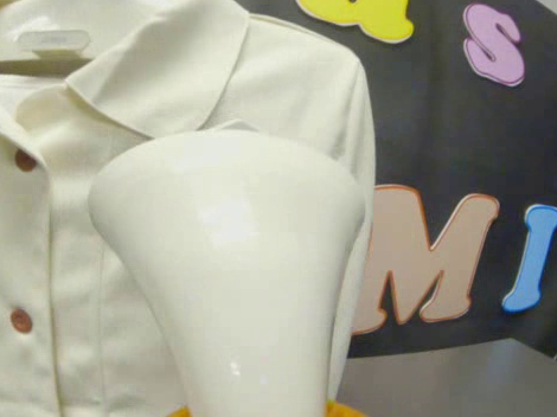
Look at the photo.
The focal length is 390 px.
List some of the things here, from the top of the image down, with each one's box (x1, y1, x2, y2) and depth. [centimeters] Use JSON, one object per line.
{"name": "pink letter", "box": [463, 4, 525, 86], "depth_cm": 65.2}
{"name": "orange letter", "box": [352, 185, 499, 334], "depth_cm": 70.5}

